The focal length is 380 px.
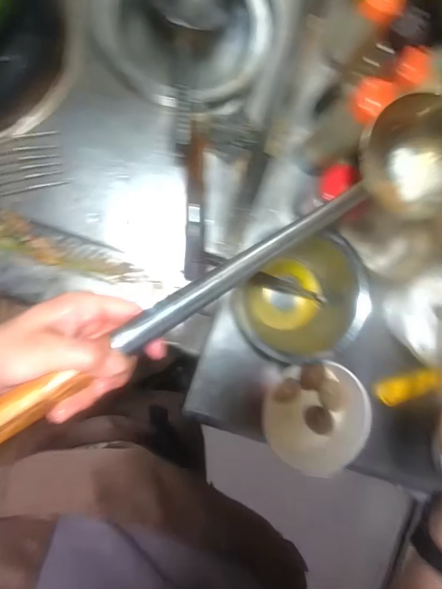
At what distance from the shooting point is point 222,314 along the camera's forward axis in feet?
1.995

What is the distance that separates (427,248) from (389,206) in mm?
263

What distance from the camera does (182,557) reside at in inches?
9.91

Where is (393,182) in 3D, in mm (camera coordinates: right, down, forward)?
(194, -127, 418)

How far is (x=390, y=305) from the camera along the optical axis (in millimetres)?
630

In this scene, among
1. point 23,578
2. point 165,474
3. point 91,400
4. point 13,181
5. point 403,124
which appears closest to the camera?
point 23,578

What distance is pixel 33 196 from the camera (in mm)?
654

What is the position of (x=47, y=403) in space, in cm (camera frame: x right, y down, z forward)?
(-11.6, 7.3, 25.8)

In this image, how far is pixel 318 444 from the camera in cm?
60.6

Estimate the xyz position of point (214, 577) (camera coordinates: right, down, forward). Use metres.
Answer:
(-0.004, 0.182, 0.250)

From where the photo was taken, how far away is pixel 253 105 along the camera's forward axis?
710 mm

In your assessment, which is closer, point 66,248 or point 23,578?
point 23,578

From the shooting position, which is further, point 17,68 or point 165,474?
point 17,68

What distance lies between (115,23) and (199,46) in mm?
146

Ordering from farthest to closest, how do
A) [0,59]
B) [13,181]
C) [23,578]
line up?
1. [13,181]
2. [0,59]
3. [23,578]

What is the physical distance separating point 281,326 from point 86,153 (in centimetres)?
45.1

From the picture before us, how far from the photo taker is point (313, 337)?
631 millimetres

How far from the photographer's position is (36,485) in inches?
10.55

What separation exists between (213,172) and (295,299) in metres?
0.323

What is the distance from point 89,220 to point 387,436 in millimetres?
635

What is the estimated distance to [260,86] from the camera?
69.9 cm

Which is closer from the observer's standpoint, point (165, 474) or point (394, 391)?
point (165, 474)

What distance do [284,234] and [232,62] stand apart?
519mm
